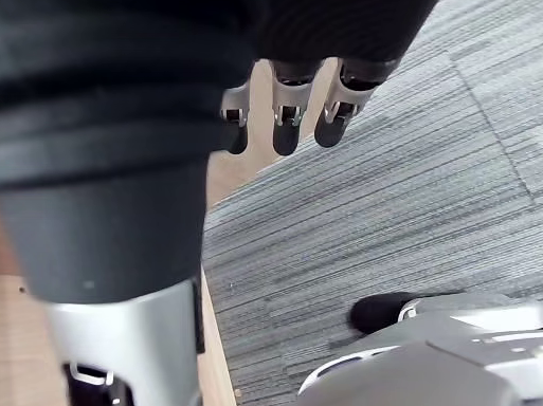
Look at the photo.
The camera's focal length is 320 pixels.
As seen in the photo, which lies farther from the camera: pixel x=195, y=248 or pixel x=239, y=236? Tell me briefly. Pixel x=239, y=236 is the farther one.
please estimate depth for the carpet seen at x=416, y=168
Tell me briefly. 62.9 centimetres or so.
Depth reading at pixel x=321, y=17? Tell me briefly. Somewhere near 7.3 centimetres.
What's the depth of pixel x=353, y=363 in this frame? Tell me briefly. 8.8 centimetres.
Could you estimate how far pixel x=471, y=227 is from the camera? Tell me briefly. Somewhere near 57.4 centimetres.
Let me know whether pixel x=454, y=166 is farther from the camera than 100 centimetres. no
